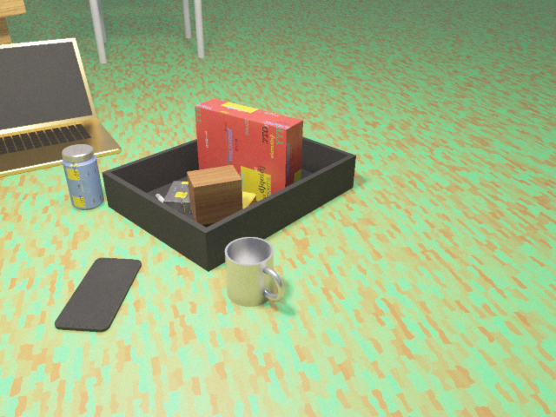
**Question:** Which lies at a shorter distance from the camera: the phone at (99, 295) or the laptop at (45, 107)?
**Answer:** the phone

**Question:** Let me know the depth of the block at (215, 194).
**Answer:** around 82.5 centimeters

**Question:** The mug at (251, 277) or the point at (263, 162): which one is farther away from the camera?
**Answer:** the point at (263, 162)

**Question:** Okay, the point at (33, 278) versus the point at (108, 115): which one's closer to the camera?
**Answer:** the point at (33, 278)

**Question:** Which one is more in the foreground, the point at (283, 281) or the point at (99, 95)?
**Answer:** the point at (283, 281)

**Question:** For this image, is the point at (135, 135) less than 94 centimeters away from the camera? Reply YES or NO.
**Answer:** NO

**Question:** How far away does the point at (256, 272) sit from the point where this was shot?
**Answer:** around 69.4 centimeters

